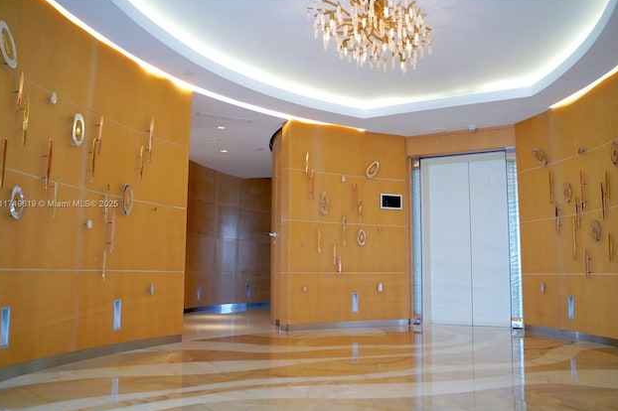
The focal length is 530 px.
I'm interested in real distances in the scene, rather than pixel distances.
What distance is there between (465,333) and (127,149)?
21.9 feet

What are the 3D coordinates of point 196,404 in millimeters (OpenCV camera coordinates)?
(-920, 1625, 4327)

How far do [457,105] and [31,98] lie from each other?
22.6 feet

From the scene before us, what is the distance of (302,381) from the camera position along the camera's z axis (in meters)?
5.28

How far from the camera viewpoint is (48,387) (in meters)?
4.93

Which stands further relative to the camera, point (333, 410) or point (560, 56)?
point (560, 56)

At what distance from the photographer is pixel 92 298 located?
658 cm

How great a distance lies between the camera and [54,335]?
592 centimetres

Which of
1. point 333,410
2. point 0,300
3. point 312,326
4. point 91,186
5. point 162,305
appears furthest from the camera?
point 312,326

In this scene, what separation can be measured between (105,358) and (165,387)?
1974 millimetres

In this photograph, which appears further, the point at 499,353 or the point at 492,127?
the point at 492,127

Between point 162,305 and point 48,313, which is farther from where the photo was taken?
point 162,305

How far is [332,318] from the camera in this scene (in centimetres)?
1039

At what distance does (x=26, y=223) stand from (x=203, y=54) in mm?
3826

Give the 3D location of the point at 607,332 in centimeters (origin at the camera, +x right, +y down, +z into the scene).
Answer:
(454, 193, 807)

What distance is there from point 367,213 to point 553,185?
357 cm

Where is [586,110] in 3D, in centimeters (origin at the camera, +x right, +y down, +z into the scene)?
(452, -154, 862)

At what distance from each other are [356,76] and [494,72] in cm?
230

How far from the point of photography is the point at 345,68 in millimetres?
8652

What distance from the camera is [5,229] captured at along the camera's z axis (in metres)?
5.15

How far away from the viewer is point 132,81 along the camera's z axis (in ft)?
24.4

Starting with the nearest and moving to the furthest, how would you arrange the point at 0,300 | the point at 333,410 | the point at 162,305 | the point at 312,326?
1. the point at 333,410
2. the point at 0,300
3. the point at 162,305
4. the point at 312,326

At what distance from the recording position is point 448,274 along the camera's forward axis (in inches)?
446
